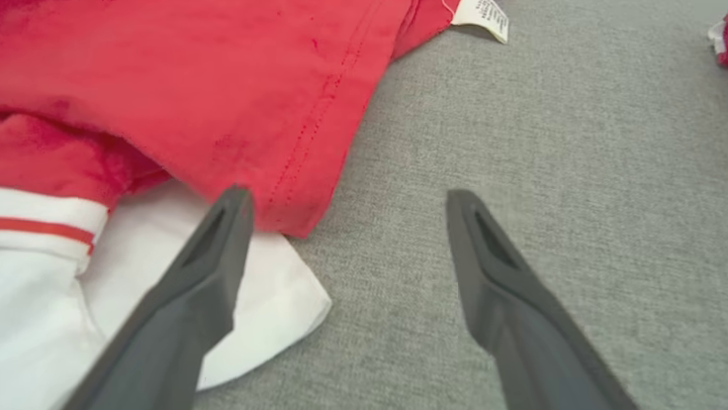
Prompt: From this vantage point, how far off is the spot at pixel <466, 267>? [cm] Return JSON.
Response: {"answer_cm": 9.4}

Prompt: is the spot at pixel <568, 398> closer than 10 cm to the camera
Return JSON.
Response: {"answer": true}

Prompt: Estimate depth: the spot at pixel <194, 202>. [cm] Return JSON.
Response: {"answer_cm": 16.3}

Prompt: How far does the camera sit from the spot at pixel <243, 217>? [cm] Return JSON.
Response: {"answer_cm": 9.8}

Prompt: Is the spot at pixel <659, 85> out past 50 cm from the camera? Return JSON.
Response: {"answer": false}

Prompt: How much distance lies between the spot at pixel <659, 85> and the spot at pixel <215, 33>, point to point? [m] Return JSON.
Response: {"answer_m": 0.205}

